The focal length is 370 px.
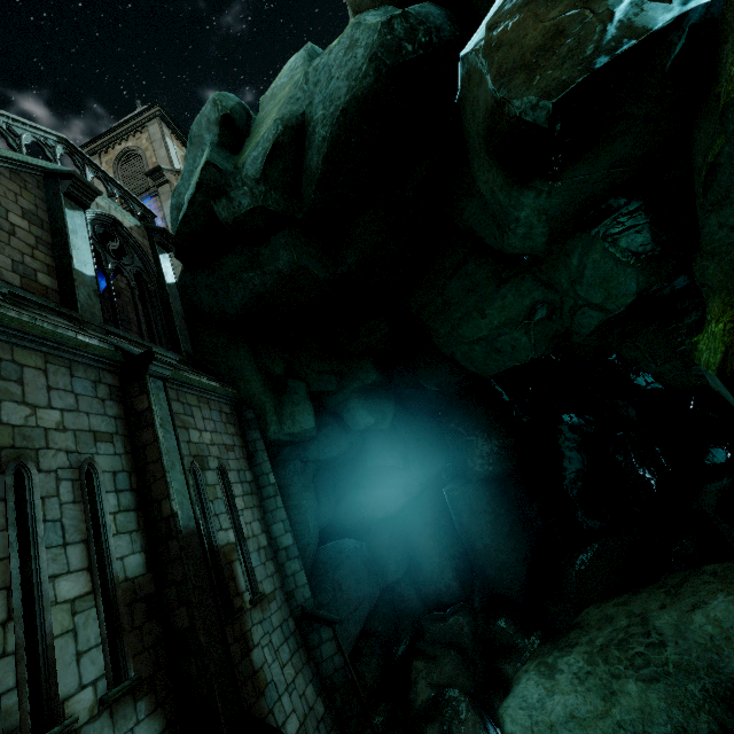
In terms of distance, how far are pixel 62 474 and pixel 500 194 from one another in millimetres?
8678

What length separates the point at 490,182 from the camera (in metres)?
7.25

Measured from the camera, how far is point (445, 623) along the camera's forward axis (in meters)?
15.4

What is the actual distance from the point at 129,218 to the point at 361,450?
12.1 m

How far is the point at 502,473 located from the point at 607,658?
10436 millimetres

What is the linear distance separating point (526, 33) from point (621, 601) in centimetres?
1099

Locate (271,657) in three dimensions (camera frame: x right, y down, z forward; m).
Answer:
(-1.95, 5.94, 7.49)

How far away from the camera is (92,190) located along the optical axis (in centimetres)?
929

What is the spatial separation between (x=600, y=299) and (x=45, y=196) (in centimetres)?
1297

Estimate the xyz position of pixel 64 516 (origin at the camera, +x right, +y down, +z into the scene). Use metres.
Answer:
(-4.10, 2.03, 4.98)

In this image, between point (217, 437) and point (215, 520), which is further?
point (217, 437)

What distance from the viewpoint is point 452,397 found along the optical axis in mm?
16500

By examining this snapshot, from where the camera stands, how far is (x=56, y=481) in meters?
5.11

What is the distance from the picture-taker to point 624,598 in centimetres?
830

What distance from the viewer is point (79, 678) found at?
433cm

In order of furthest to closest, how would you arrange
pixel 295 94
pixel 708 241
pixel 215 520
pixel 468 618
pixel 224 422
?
pixel 468 618, pixel 224 422, pixel 295 94, pixel 215 520, pixel 708 241

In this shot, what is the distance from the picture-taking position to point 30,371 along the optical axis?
5453mm

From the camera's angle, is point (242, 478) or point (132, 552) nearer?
point (132, 552)

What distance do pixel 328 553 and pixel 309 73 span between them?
15.0m

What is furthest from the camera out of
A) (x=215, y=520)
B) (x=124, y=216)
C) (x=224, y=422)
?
(x=124, y=216)

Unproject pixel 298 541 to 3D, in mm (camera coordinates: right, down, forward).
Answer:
(-2029, 5201, 10914)

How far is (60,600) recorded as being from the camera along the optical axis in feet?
14.8

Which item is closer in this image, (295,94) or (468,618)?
(295,94)
